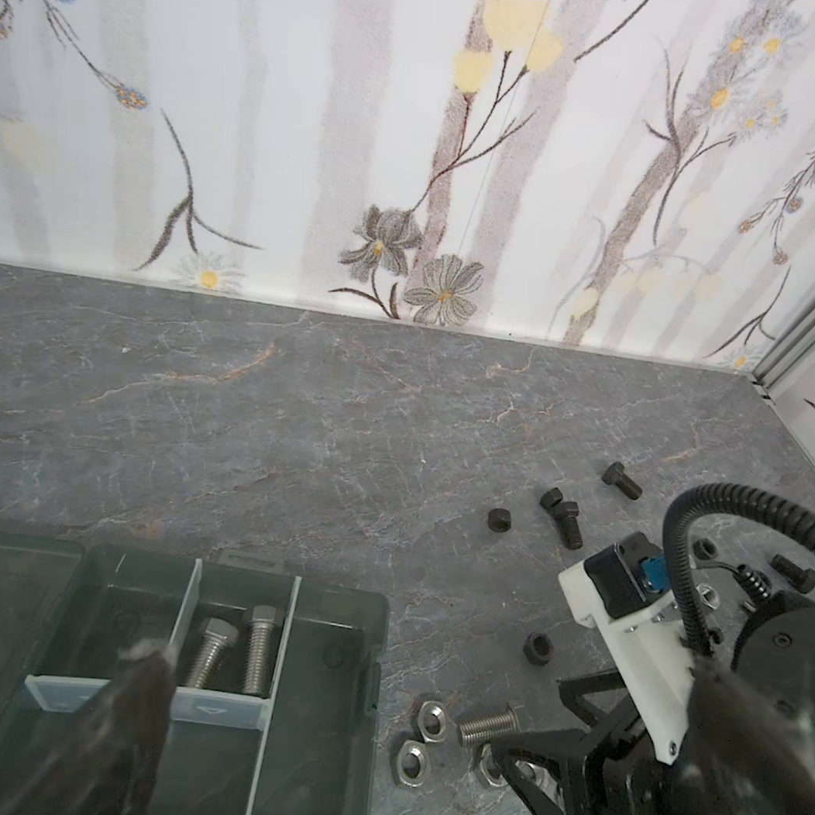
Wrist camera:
Input: Listing them left to right as the camera sees them, which should I name first, the silver nut located at (x=414, y=764) or the silver screw located at (x=264, y=621)?
Output: the silver screw
Input: If the silver nut located at (x=414, y=764) and the silver screw located at (x=264, y=621) swapped places, which way would the silver screw located at (x=264, y=621) have to move across the image, right or left?
Output: right
